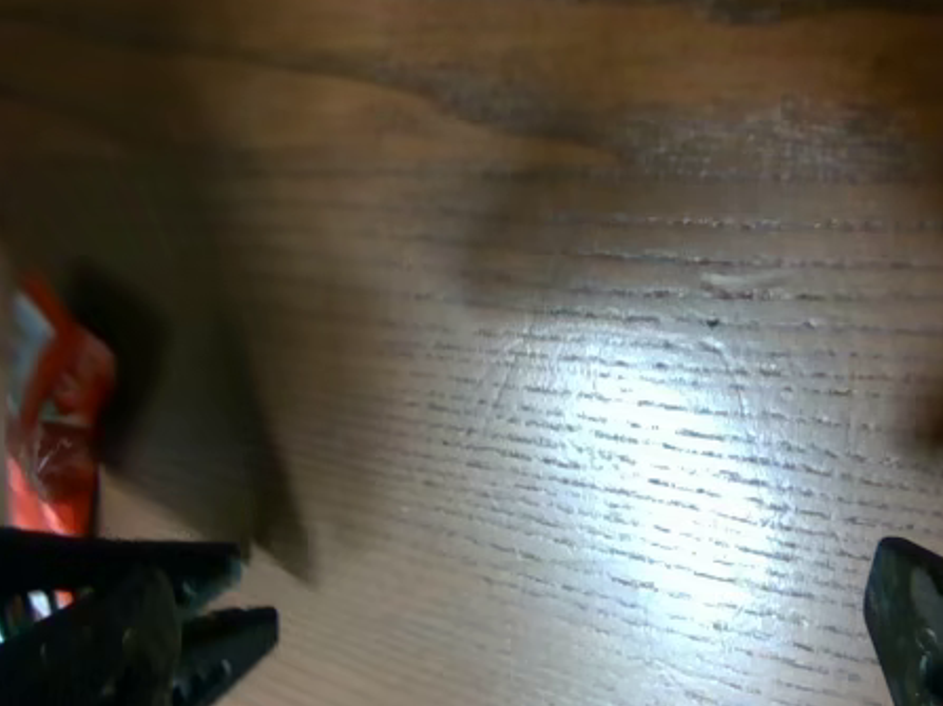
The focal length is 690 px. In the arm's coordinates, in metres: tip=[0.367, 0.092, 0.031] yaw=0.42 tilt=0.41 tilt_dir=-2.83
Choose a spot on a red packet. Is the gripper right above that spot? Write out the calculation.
Red packet: at (62, 384)
Going straight down, the gripper lands at: (593, 465)
Gap right in the picture ≈ -0.142 m
Gap up in the picture ≈ -0.006 m, after correcting for the viewing angle (in raw pixels, the point is above the landing spot)
Picture right, in the arm's axes = (cos(yaw), sin(yaw)) = (cos(0.42), sin(0.42)) = (0.913, 0.408)
Picture up, in the arm's axes = (-sin(yaw), cos(yaw)) = (-0.408, 0.913)
Move = gap right * picture right + gap up * picture up = -0.142 * (0.913, 0.408) + (-0.006) * (-0.408, 0.913) = (-0.127, -0.063) m
Goal = tip + move = (0.367, 0.092) + (-0.127, -0.063) = (0.240, 0.029) m
Length of the move = sqrt((-0.127)^2 + (-0.063)^2) = 0.142 m
Lined up (within 0.02 m)? 0.142 >= 0.02, so no
